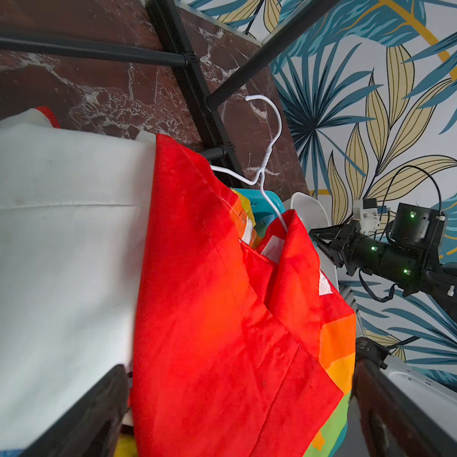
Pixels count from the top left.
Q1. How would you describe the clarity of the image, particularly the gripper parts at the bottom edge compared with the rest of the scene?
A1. The scene is reasonably clear, while the dark gripper parts at the bottom edge appear blurred.

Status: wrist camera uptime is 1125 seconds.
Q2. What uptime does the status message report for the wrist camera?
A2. The reported wrist camera uptime is 1125 seconds.

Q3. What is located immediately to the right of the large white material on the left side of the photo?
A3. Bright red fabric

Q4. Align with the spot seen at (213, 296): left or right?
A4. Left, as far as I can tell.

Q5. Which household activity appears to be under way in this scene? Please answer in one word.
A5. Laundry

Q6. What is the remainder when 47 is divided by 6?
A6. The remainder is 5.

